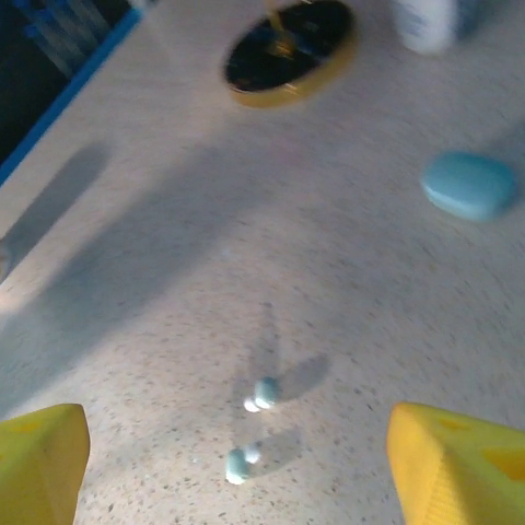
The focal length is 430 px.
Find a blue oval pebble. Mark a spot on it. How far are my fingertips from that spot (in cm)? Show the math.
Where the fingertips would meet: at (236, 425), depth ≈ 9.3 cm
Blue oval pebble: at (467, 185), depth ≈ 28.9 cm
Forward = object depth - fingertip depth = 28.9 - 9.3 = 19.6 cm
Right of the fingertips ≈ 16.0 cm
Down from the fingertips ≈ -9.0 cm
Distance = √(forward² + right² + down²) = √(19.6² + 16.0² + (-9.0)²) = 26.9 cm
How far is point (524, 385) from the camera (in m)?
0.241
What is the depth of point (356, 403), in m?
0.277
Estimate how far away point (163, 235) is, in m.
0.438
